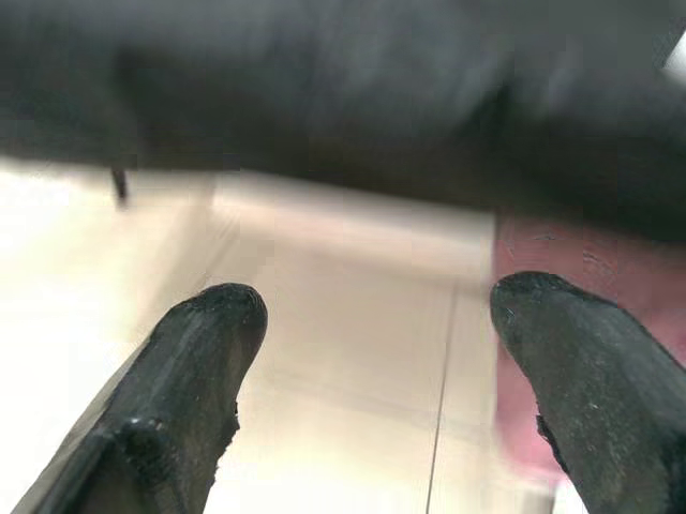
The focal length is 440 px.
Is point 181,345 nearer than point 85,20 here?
Yes

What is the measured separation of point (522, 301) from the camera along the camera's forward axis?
8.7 cm

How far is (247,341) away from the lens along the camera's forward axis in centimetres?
8.9

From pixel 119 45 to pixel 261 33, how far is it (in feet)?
0.155

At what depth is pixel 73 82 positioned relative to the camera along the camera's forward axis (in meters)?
0.153

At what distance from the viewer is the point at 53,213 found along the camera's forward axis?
83.4 centimetres

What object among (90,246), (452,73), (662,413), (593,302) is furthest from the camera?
(90,246)

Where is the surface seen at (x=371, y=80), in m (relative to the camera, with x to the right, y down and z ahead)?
(0.008, -0.050, 0.127)

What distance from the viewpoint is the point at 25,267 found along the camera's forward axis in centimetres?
85.2

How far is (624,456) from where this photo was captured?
0.061m

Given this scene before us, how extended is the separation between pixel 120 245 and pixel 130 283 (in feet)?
0.248

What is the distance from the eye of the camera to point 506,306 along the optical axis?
92mm

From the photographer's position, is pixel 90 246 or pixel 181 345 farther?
pixel 90 246

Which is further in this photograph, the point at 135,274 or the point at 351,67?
the point at 135,274

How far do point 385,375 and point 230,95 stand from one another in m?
0.765

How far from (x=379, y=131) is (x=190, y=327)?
0.092m

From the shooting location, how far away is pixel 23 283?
2.813 ft

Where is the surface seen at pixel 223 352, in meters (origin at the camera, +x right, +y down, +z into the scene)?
(-0.021, 0.018, 0.076)

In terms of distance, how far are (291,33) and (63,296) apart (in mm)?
922

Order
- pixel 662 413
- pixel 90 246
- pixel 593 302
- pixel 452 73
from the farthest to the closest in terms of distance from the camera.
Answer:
pixel 90 246, pixel 452 73, pixel 593 302, pixel 662 413

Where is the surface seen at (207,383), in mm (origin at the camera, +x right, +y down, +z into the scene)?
(-21, 21, 69)

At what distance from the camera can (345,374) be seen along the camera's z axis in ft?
2.758
